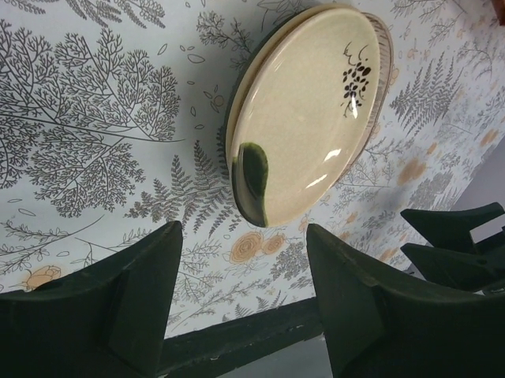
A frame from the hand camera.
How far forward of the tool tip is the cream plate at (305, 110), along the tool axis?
10.2 centimetres
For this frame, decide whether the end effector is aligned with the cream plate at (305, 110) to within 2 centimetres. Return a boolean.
false
